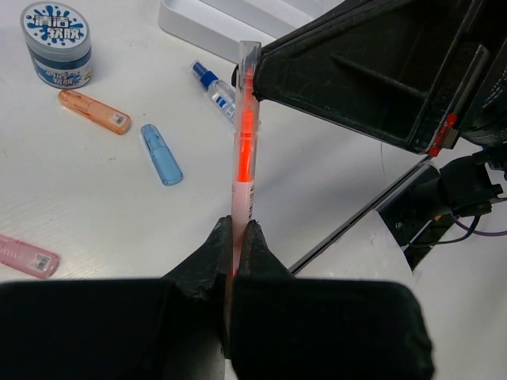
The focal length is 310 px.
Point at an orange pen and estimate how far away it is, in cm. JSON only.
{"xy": [101, 114], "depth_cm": 37.7}
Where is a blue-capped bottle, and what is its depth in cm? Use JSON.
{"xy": [220, 93], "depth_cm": 44.6}
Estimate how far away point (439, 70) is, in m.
0.131
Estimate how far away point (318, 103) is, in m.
0.125
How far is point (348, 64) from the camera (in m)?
0.123
